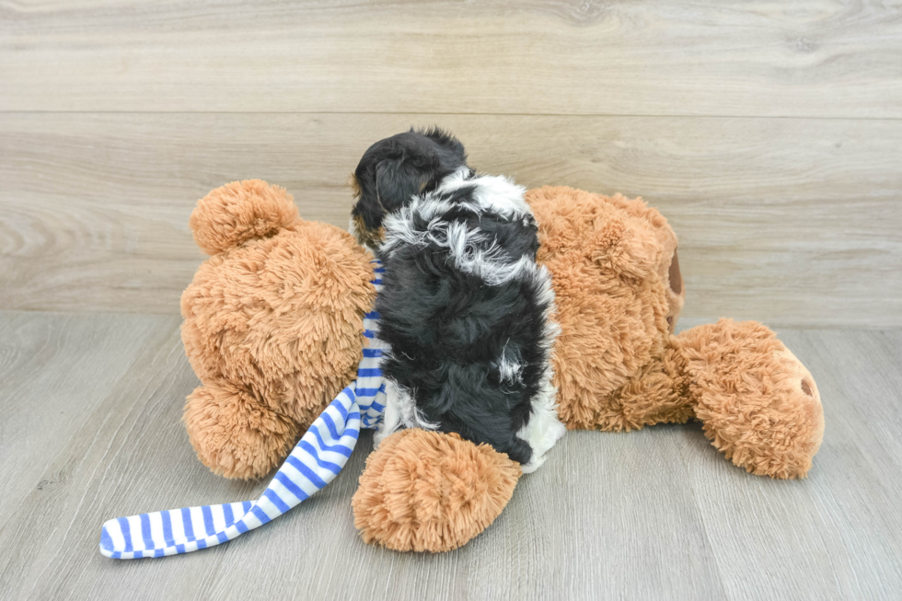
Can you tell me whether point (202, 114) or the black and white puppy at (459, 297) is closer to the camera? Answer in a sentence.
The black and white puppy at (459, 297) is closest.

Identify whichever of point (838, 467) and point (258, 109) lies farther from the camera. Answer in a sentence.
Point (258, 109), it's more distant.

Between the black and white puppy at (459, 297) and point (838, 467), how far is it, in millimetres? A rough figure will do. Tell me briefly.
Straight line: 340 mm.

